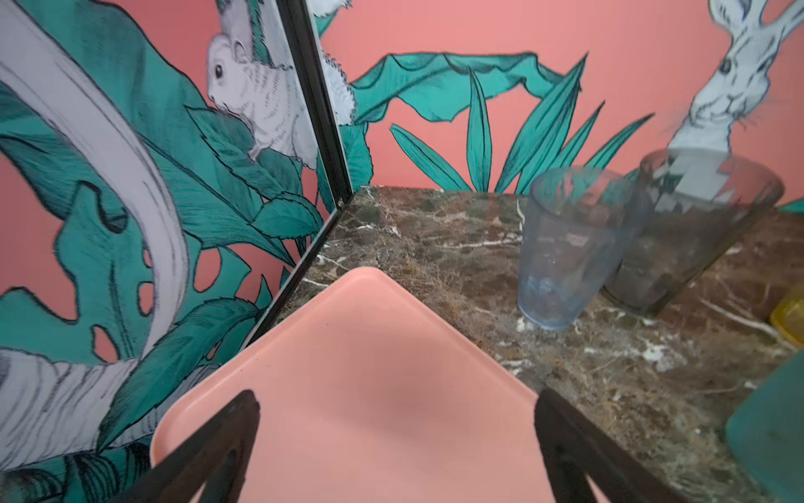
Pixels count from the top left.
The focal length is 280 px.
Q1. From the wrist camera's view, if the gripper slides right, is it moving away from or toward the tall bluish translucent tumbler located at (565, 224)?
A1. toward

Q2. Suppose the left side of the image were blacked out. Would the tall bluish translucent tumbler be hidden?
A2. no

